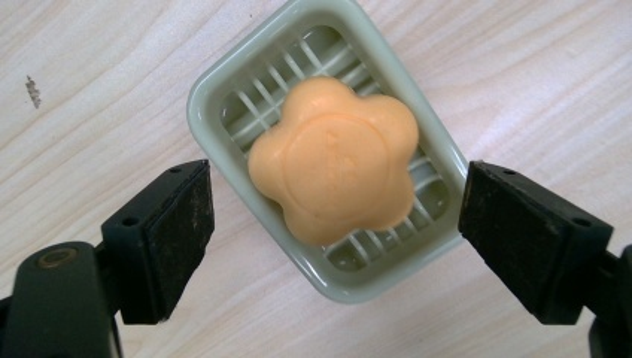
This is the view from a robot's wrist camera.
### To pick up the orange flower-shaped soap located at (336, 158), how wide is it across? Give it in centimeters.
5.8 centimeters.

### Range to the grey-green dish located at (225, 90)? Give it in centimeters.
13.5 centimeters.

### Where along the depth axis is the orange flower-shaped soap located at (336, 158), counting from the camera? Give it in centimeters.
11.4 centimeters.

